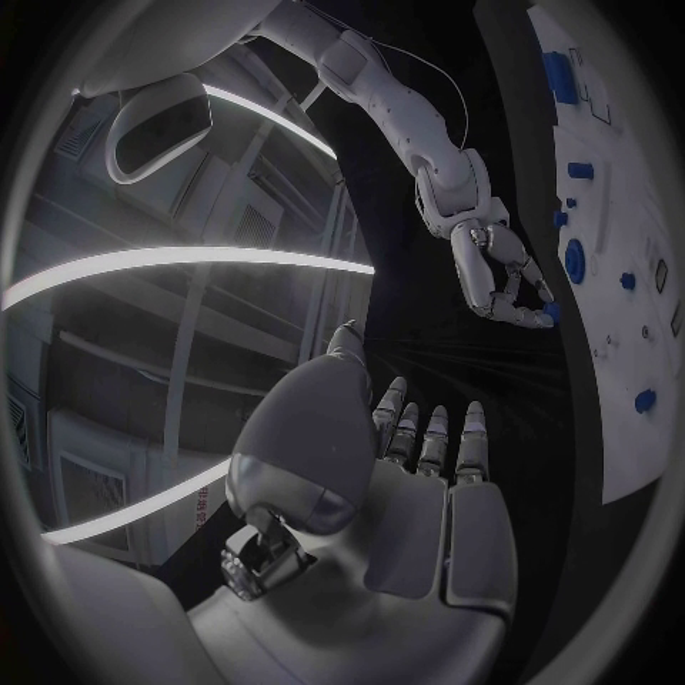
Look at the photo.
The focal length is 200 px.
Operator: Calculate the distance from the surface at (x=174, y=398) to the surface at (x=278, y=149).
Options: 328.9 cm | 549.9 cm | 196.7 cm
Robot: 328.9 cm
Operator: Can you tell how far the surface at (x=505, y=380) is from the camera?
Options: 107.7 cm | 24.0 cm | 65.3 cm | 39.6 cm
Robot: 65.3 cm
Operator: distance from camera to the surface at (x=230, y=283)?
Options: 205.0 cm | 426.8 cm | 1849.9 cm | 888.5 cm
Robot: 205.0 cm
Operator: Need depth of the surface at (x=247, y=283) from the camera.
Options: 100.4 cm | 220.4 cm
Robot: 220.4 cm
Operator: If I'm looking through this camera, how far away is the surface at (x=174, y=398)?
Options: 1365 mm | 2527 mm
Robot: 1365 mm
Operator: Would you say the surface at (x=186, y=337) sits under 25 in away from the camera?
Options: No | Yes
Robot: No
